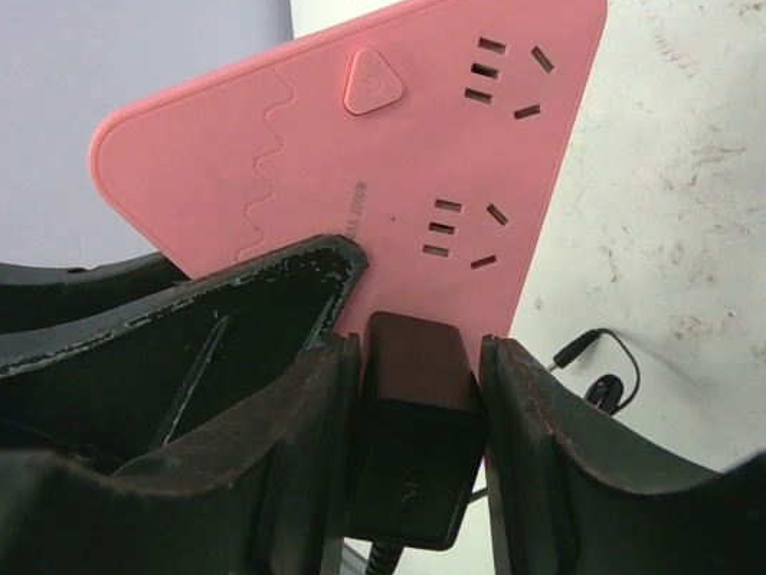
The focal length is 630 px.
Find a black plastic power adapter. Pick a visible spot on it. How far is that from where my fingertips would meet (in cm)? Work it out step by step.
Where the fingertips would meet: pixel (418, 346), depth ~ 14.9 cm
Black plastic power adapter: pixel (421, 414), depth ~ 12.3 cm
Ahead = object depth - fingertip depth = 12.3 - 14.9 = -2.6 cm
Right of the fingertips ~ 0.1 cm
Down from the fingertips ~ 1.0 cm
Total distance = sqrt(ahead**2 + right**2 + down**2) = sqrt((-2.6)**2 + 0.1**2 + 1.0**2) = 2.8 cm
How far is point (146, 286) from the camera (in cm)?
18.3
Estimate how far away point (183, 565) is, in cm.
5.2
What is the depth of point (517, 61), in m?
0.16
